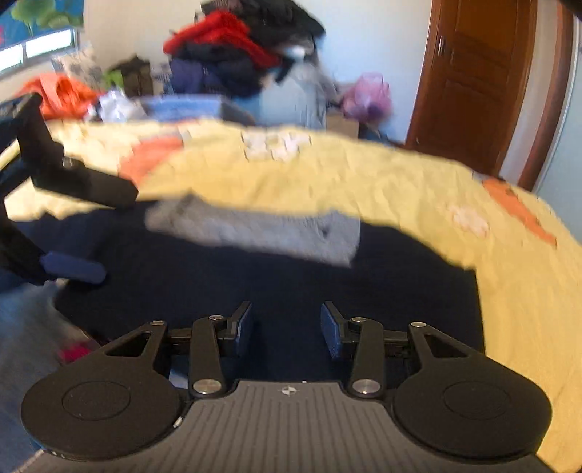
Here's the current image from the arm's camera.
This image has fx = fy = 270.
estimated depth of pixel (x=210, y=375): 6.1 centimeters.
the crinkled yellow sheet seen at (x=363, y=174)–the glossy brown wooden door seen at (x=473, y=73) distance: 196.8 centimeters.
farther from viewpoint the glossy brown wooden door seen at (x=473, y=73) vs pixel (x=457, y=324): The glossy brown wooden door seen at (x=473, y=73).
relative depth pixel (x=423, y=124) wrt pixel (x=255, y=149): 132.3 centimeters.
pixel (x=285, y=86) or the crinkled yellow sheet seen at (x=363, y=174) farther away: Pixel (x=285, y=86).
